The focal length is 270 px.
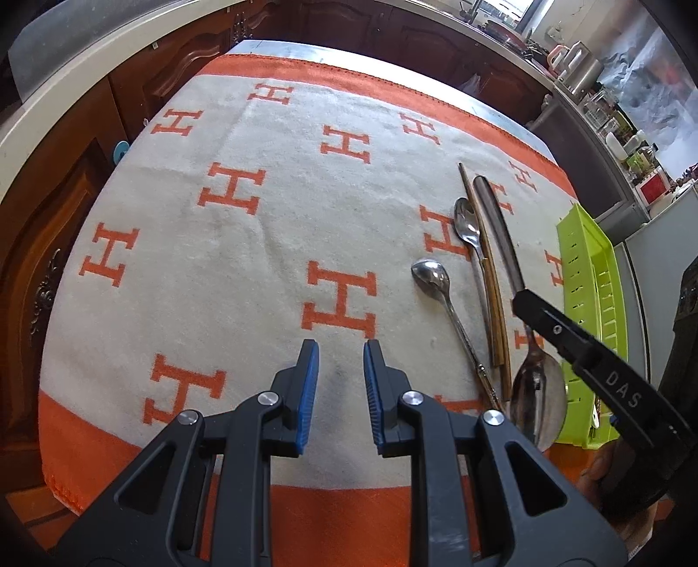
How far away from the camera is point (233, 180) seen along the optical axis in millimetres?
185

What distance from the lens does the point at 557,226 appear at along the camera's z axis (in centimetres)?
27.9

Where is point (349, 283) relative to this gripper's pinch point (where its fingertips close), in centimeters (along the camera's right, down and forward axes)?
(0.5, -2.9, 4.3)

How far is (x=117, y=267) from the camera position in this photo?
0.137 metres

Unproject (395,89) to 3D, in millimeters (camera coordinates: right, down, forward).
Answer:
(75, -259, 306)

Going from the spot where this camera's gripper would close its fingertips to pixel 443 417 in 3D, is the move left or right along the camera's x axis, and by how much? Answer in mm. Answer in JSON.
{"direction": "right", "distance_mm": 30}

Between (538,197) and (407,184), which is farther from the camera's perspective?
(538,197)

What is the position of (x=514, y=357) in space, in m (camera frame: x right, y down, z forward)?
(0.143, 0.070, 0.182)

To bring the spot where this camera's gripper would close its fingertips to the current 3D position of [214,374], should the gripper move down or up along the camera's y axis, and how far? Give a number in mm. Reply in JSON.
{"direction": "down", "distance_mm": 22}

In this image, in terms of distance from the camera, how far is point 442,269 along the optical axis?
0.190 metres

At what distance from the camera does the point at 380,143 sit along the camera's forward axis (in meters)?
0.241

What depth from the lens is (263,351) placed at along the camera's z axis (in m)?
0.144

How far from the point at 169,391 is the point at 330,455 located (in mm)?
100

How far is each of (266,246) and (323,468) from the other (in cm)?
14.2

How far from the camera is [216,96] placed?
22.5 centimetres

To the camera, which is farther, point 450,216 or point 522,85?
point 522,85

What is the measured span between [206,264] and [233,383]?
7.6cm

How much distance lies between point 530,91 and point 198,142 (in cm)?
122.8

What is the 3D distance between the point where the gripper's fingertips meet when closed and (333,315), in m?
0.034

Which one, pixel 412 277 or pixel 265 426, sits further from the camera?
pixel 412 277

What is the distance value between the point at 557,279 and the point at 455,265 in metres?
0.162

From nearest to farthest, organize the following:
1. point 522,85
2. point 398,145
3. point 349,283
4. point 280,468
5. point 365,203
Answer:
point 280,468 → point 349,283 → point 365,203 → point 398,145 → point 522,85

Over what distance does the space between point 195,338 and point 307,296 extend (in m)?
0.074

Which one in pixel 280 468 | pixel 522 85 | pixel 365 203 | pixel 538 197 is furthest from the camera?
pixel 522 85

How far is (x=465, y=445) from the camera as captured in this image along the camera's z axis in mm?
62

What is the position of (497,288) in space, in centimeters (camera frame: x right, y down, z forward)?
(13.1, 1.2, 19.9)

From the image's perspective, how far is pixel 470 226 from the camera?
0.214 m
